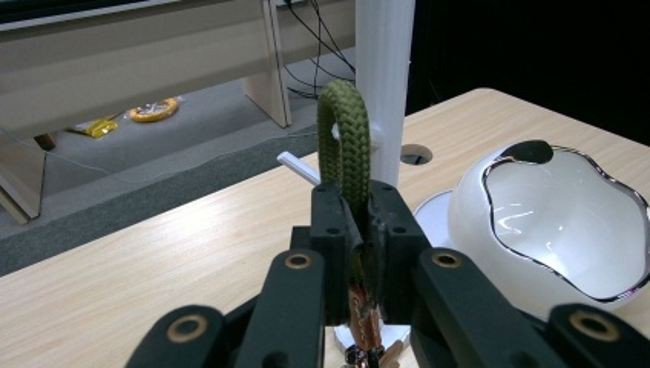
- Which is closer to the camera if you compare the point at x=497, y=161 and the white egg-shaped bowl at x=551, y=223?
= point at x=497, y=161
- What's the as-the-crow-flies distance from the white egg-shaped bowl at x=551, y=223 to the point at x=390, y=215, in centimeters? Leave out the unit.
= 27.3
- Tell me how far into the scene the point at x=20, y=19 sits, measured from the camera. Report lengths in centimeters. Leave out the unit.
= 98.2
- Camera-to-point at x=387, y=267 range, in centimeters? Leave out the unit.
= 8.0
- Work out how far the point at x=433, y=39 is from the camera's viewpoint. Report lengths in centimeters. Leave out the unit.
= 127.2
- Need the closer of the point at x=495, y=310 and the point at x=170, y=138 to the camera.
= point at x=495, y=310
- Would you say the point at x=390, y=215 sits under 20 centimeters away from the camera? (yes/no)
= yes
